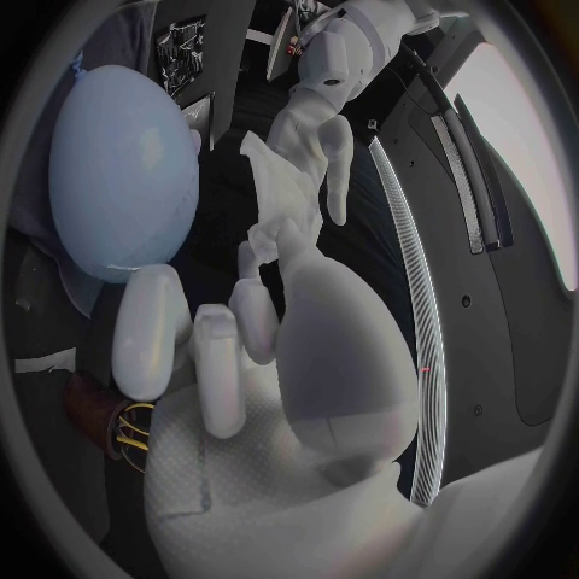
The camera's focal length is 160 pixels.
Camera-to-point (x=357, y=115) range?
About 187.1cm
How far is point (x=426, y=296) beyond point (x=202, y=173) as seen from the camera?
About 36.7cm
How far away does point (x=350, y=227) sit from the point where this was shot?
About 114.8cm
